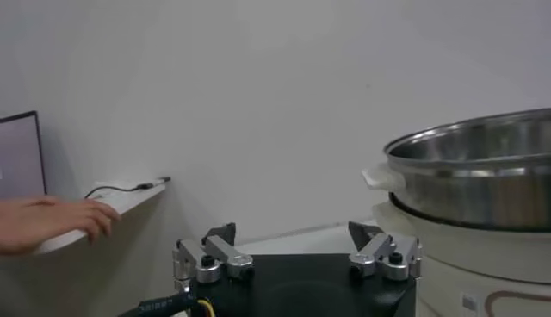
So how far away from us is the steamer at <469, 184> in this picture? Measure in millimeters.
281 mm
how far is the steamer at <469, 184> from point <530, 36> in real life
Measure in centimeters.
56.4 cm
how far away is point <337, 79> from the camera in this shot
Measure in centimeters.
67.1 cm
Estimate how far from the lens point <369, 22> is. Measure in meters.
0.639 m
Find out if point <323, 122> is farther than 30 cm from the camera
Yes
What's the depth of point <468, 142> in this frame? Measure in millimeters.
482 mm
